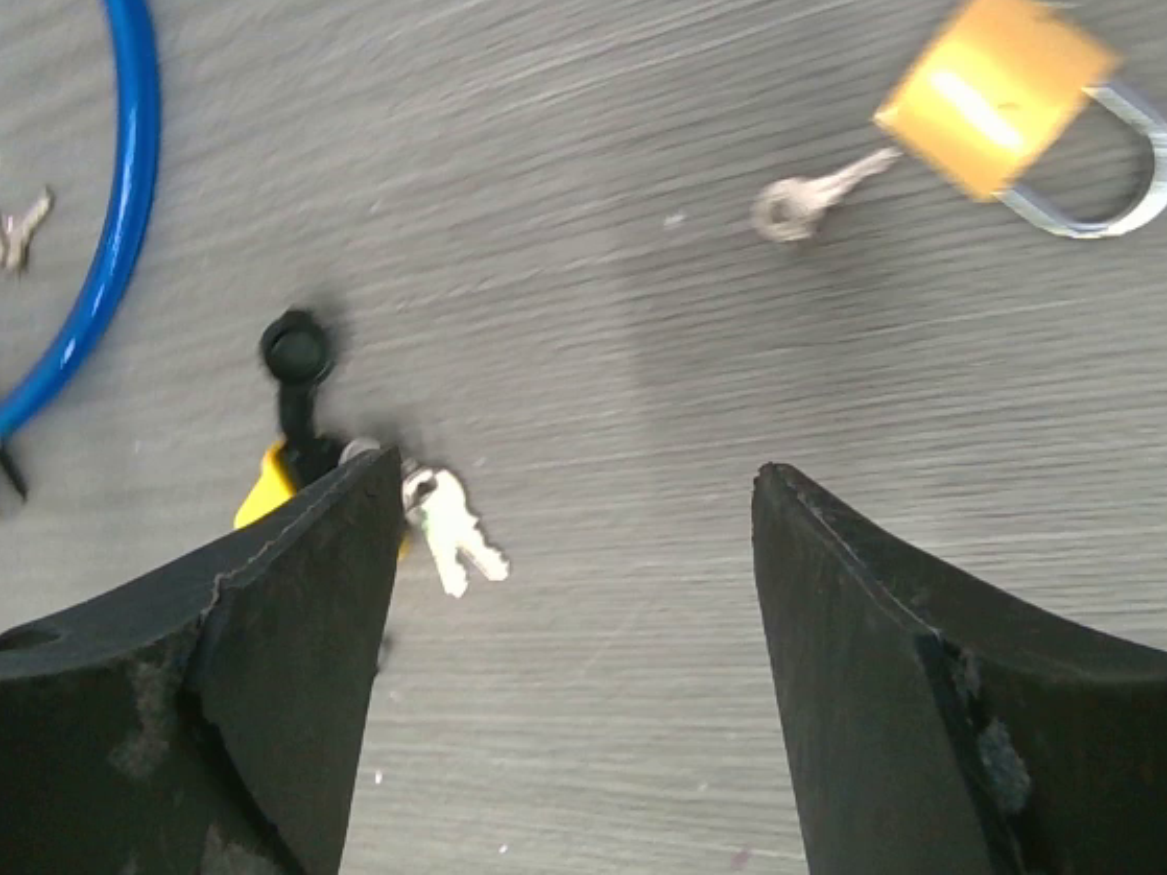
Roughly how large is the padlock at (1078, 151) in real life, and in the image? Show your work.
Real size: about 5.9 cm
Endpoints: (934, 44), (1159, 211)
Size in pixels = sqrt((1159 - 934)^2 + (211 - 44)^2) = 280 px
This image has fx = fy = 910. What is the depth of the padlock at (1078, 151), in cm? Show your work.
Depth = focal length * real size / size in pixels = 910 * 5.9 / 280 = 19.2 cm
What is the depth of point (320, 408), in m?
0.291
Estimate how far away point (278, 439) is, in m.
0.301
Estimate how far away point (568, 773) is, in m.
0.273
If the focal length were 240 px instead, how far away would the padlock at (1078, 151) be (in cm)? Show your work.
Depth = focal length * real size / size in pixels = 240 * 5.9 / 280 = 5.1 cm
